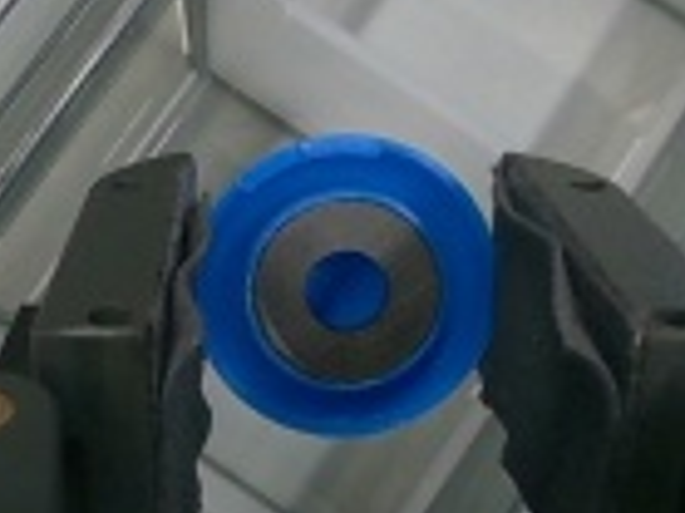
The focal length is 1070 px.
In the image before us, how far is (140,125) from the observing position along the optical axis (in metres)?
0.155

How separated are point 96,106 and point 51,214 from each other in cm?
1.7

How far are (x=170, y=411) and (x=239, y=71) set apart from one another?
0.079 metres

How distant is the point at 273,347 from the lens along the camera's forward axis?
0.318 feet

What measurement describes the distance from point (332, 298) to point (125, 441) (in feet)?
0.091

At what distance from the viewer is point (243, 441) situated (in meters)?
0.151

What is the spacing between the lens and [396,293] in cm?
9.6

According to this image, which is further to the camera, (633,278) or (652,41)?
(652,41)

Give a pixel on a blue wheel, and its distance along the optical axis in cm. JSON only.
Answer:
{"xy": [352, 288], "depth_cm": 9.7}

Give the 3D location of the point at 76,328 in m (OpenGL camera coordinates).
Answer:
(-0.019, -0.005, -0.074)

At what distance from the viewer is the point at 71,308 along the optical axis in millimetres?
77

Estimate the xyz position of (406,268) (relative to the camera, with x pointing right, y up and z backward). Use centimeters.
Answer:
(0.6, -0.1, -9.6)

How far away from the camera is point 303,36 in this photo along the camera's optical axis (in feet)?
0.403

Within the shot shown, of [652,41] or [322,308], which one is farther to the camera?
[652,41]

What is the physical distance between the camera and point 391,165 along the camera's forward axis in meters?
0.096

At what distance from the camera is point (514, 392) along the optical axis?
3.75 inches
